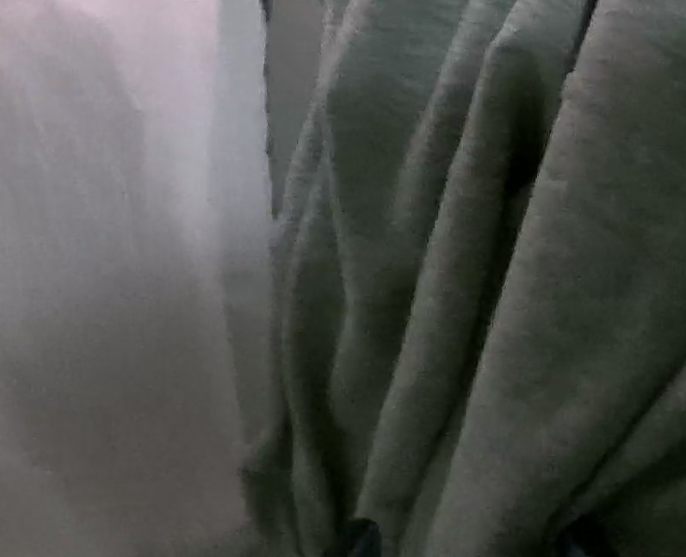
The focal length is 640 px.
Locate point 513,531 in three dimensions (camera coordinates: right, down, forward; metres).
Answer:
(0.032, 0.049, 0.114)

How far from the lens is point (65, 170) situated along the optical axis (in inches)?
13.04

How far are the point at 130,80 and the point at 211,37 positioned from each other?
0.05 metres

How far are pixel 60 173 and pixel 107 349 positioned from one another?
0.347ft

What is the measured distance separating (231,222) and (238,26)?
0.381 feet

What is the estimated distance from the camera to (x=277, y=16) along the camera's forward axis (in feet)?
1.06

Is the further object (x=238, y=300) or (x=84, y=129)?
(x=238, y=300)

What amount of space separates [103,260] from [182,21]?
142 millimetres

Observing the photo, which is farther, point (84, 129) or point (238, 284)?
point (238, 284)

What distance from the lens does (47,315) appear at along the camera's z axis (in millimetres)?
340

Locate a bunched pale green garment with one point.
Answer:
(545,208)

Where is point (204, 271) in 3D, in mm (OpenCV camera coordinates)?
(-84, -6, 379)

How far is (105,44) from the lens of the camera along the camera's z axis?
0.33m

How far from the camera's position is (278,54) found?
327 mm

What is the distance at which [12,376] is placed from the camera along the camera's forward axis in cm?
33.4

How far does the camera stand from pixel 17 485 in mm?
343

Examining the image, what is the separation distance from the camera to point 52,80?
317 mm
